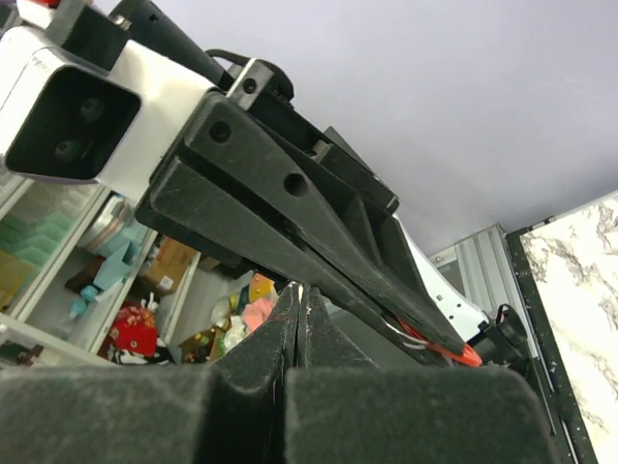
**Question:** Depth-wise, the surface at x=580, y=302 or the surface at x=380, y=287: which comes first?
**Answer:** surface at x=380, y=287

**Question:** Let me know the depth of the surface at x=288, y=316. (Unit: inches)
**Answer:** 4.4

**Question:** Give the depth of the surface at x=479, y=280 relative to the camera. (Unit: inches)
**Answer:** 29.1

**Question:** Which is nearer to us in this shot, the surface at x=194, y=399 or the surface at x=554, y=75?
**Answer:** surface at x=194, y=399

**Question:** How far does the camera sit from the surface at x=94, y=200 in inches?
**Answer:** 84.3

